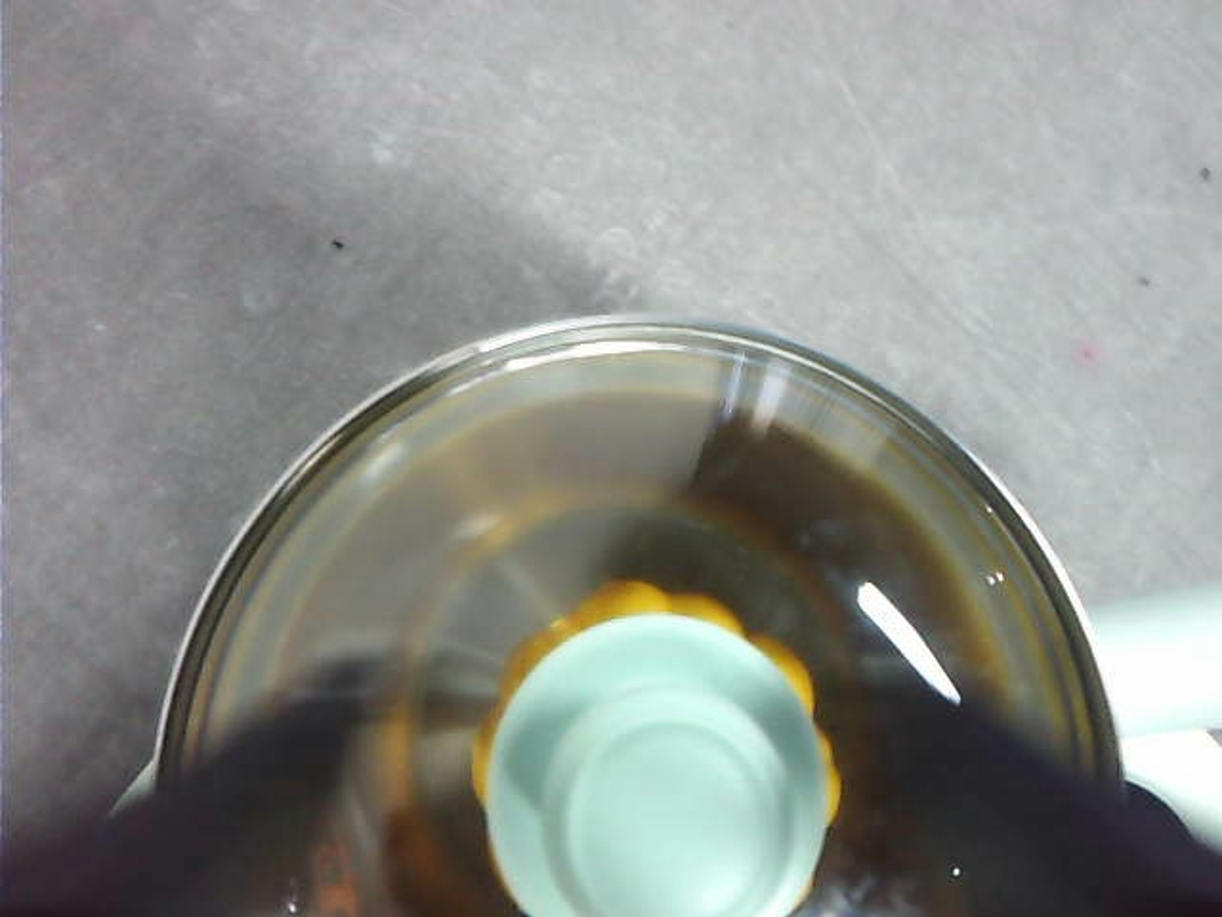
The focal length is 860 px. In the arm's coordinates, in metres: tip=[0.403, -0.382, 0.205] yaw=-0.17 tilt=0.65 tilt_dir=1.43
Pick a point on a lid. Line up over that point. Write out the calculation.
Lid: pixel (554, 463)
Where the gripper would land: (632, 669)
Gap right in the image: about -0.015 m
Gap up in the image: about 0.040 m
Image right, in the arm's axes = (cos(yaw), sin(yaw)) = (cos(-0.17), sin(-0.17)) = (0.986, -0.169)
Image up, in the arm's axes = (-sin(yaw), cos(yaw)) = (0.169, 0.986)
Move = gap right * image right + gap up * image up = -0.015 * (0.986, -0.169) + 0.040 * (0.169, 0.986) = (-0.008, 0.042) m
New position = tip + move = (0.403, -0.382) + (-0.008, 0.042) = (0.395, -0.340) m
Distance to move = sqrt((-0.008)^2 + 0.042^2) = 0.043 m
Lined up before moving (within 0.02 m)? 0.043 >= 0.02, so no
